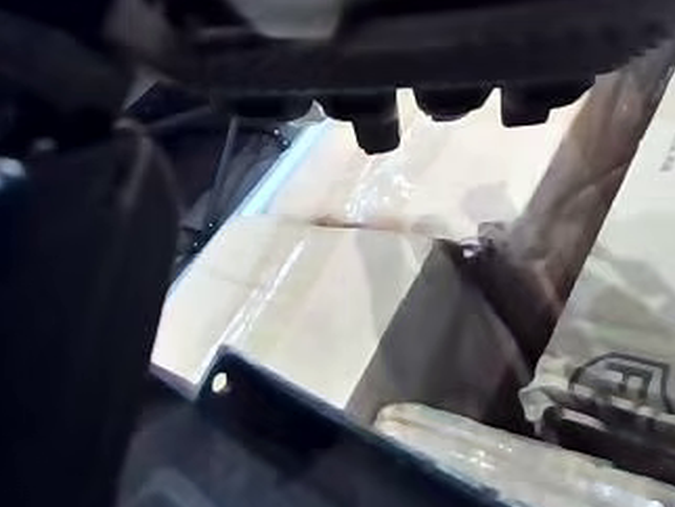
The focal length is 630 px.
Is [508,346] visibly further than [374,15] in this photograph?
Yes

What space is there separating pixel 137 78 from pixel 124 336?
0.026 meters

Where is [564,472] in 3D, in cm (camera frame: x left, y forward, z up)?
(-5.2, 14.6, -5.0)

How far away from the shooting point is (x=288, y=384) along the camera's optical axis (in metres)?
0.191

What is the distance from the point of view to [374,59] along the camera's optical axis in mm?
66

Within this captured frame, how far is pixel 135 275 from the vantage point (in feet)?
0.206

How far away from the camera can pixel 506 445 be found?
0.158m

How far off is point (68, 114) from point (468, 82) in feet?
0.137

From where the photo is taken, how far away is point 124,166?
0.059 meters

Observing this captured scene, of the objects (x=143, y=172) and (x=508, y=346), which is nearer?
(x=143, y=172)

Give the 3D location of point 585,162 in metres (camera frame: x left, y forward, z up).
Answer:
(-0.082, 0.206, 0.030)

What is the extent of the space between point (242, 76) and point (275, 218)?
0.193 m

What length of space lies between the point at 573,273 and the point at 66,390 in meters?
0.169

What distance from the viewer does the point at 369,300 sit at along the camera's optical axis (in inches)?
7.64

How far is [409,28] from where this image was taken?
0.062 metres

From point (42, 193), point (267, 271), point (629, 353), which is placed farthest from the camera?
point (267, 271)

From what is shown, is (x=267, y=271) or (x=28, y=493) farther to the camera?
(x=267, y=271)

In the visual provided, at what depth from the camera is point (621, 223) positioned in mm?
189

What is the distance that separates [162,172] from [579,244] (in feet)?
0.542

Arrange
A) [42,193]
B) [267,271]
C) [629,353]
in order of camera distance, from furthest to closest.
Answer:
1. [267,271]
2. [629,353]
3. [42,193]

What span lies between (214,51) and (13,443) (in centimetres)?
4.1

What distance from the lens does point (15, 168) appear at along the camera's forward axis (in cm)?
5.4

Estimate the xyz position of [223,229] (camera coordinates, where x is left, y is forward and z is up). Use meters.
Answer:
(0.050, 0.280, 0.010)
